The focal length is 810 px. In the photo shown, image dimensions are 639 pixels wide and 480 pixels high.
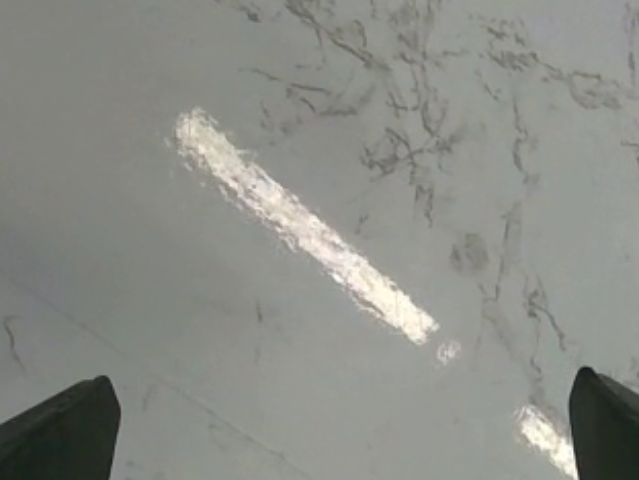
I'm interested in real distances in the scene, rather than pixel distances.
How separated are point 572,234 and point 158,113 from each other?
5.35 inches

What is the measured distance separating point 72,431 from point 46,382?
7.6 centimetres

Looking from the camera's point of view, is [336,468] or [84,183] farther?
[336,468]

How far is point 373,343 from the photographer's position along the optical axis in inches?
9.10

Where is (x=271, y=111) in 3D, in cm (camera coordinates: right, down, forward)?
(-1.2, -3.3, 21.2)

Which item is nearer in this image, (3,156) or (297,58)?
(3,156)

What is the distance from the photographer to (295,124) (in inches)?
8.47

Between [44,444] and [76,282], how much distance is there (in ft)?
0.28

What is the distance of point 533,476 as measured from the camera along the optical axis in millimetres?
261

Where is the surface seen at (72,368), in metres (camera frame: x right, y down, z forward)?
(-0.061, 0.032, 0.198)

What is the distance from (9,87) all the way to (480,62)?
128 millimetres

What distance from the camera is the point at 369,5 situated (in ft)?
0.72

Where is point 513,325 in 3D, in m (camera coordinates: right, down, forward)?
(0.061, 0.027, 0.250)

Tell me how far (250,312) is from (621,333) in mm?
134

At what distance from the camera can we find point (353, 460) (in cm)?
23.2

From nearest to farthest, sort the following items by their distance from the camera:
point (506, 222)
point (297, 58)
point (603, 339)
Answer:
point (297, 58)
point (506, 222)
point (603, 339)

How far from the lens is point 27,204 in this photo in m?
0.19

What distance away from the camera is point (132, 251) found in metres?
0.20

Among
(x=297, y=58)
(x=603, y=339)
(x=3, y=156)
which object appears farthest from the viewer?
(x=603, y=339)

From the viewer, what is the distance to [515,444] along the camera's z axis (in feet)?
0.84

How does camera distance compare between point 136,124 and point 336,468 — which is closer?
point 136,124

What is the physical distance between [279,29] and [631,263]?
0.469ft

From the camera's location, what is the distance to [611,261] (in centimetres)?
26.4
